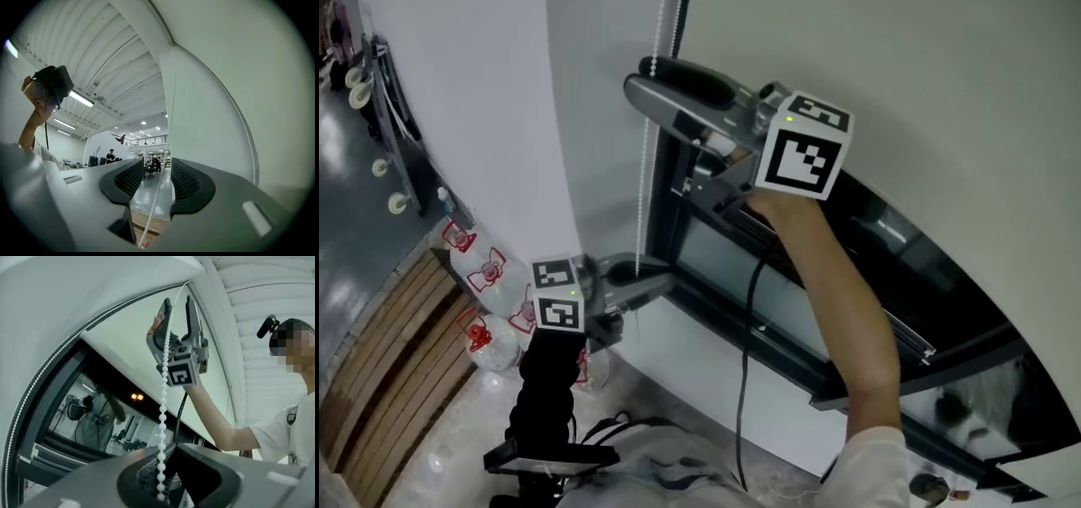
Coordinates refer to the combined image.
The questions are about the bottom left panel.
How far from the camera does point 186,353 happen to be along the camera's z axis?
0.174m

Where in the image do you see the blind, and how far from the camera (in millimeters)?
[130, 350], 316 millimeters

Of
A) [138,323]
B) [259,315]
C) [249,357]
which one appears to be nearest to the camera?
[138,323]

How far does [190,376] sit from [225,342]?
126.4 cm

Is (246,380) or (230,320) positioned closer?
(230,320)

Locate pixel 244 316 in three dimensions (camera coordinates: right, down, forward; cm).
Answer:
(101.2, -84.4, 87.2)

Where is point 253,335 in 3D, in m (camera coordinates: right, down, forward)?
(1.237, -0.669, 0.952)

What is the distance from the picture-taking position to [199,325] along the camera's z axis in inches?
7.47

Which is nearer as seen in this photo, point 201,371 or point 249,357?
point 201,371

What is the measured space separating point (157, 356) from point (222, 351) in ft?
4.336

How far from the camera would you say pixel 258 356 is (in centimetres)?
108.1

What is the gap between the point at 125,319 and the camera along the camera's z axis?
313 mm

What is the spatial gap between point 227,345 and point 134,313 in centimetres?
122.3

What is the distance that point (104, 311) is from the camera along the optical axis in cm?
27.1

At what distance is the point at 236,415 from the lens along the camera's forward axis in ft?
6.984

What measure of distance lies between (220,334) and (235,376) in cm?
76.0

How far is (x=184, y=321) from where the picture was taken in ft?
2.017

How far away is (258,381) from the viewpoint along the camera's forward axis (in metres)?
1.352
